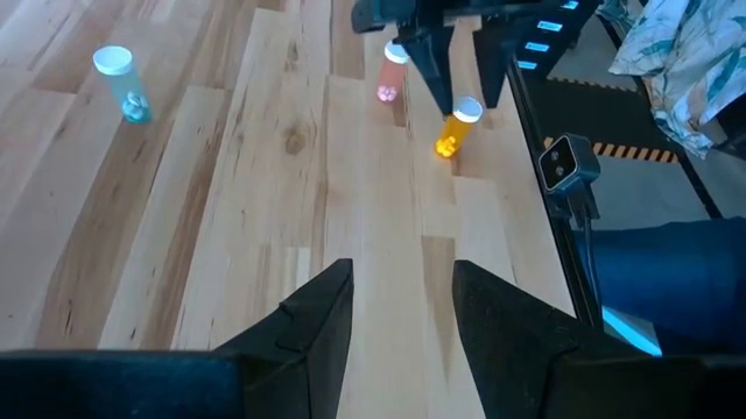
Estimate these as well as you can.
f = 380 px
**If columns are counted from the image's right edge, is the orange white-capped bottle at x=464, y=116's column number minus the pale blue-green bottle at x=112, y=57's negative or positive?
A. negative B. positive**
A

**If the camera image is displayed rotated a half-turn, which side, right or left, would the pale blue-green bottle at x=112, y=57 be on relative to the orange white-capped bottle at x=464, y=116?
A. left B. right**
B

